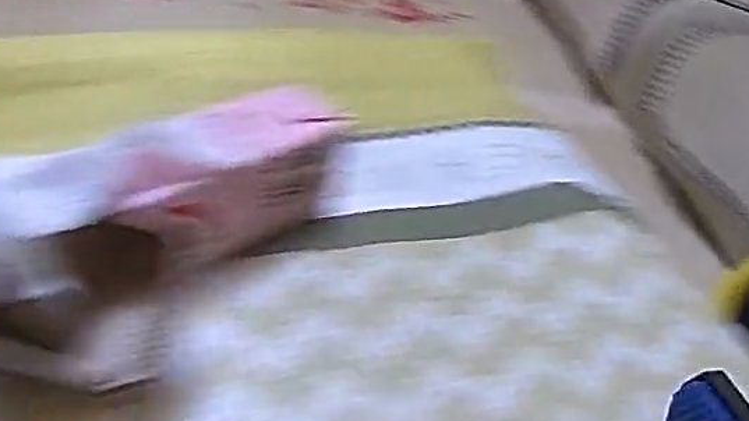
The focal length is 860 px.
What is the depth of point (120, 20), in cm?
179.5
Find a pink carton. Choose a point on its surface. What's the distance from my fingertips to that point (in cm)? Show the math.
Where the fingertips would meet: pixel (307, 377), depth ≈ 13.1 cm
Pink carton: pixel (218, 181), depth ≈ 33.9 cm
Ahead = object depth − fingertip depth = 33.9 − 13.1 = 20.8 cm
Right of the fingertips ≈ -3.6 cm
Down from the fingertips ≈ -2.3 cm
Total distance = √(ahead² + right² + down²) = √(20.8² + (-3.6)² + (-2.3)²) = 21.2 cm
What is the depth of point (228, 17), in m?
1.88
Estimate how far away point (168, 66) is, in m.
0.46
